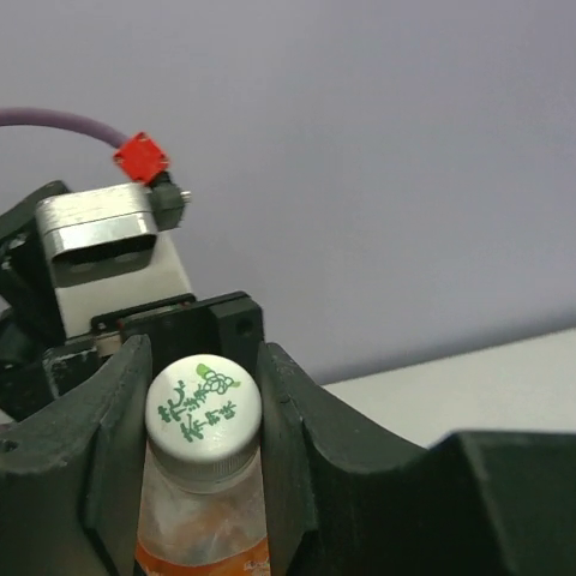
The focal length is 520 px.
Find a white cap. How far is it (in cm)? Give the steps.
Position in the image: (202, 408)
Opposite edges: (203, 354), (203, 491)
Size in pixels = 491 - 354 = 137 px
Actual size ~ 3.4 cm
Distance = focal length * actual size / size in pixels = 520 * 3.4 / 137 = 12.9 cm
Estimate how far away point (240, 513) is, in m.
0.140
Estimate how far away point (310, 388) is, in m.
0.106
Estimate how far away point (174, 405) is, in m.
0.127
